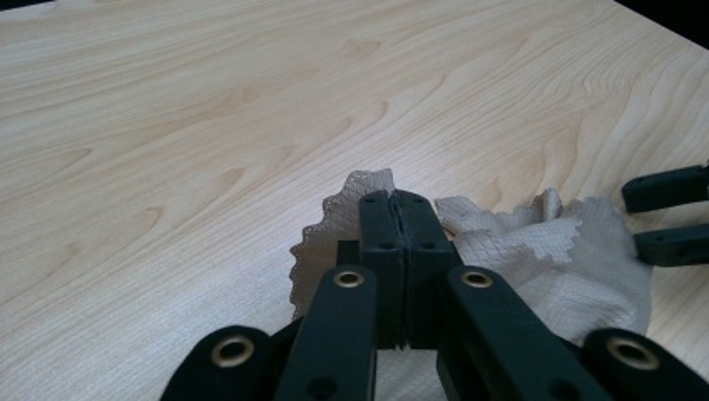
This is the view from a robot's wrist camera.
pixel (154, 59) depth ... 272 millimetres.
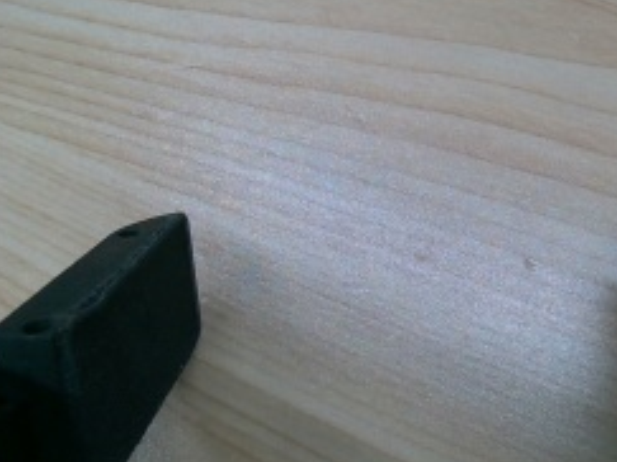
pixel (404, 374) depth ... 95 millimetres.
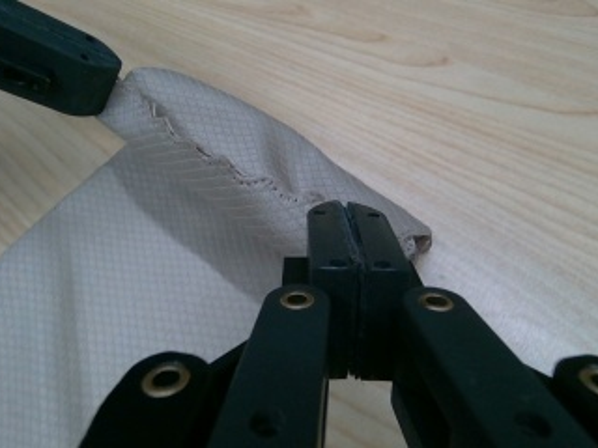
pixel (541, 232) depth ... 138 millimetres.
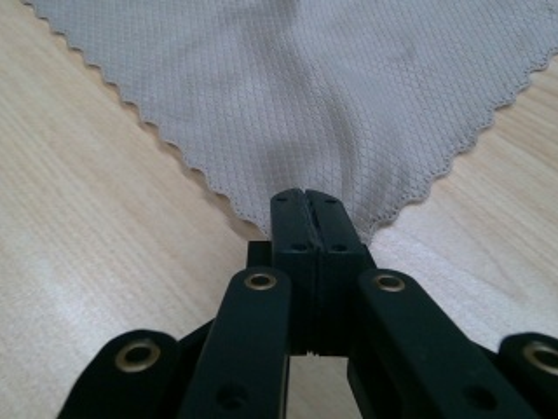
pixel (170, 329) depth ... 113 millimetres.
